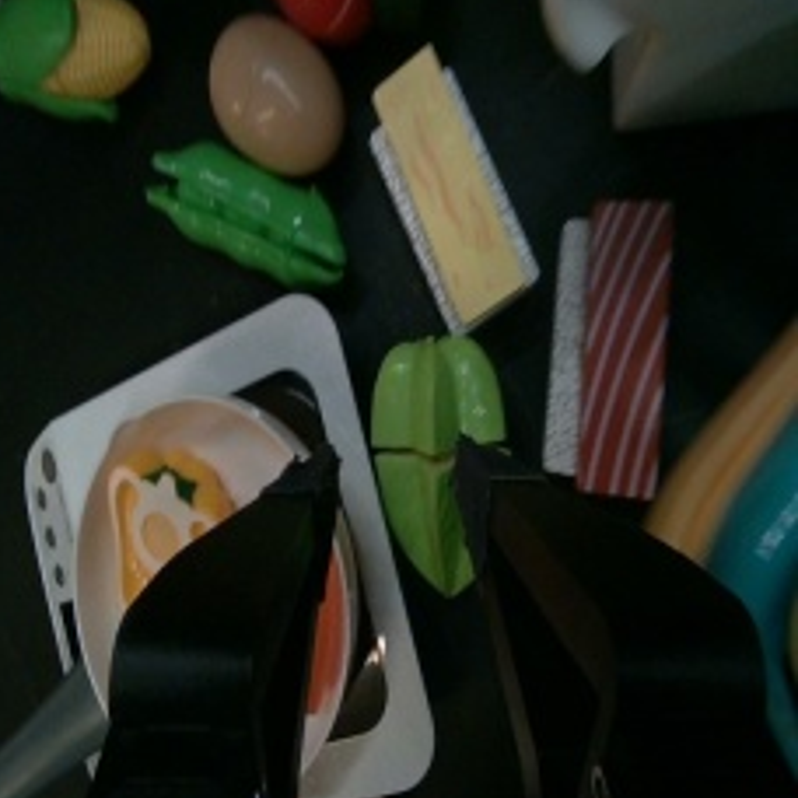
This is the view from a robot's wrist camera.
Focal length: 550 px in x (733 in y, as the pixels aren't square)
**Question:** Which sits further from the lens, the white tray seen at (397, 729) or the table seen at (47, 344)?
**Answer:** the table

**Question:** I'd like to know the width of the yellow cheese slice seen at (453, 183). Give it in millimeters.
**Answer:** 37mm

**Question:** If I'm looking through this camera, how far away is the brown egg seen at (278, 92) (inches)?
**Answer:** 8.6in

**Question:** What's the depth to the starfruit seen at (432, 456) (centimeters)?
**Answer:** 20.1cm

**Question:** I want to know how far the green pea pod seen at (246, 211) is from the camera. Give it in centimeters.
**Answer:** 23.0cm

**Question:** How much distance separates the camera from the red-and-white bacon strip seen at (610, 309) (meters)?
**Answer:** 0.191m

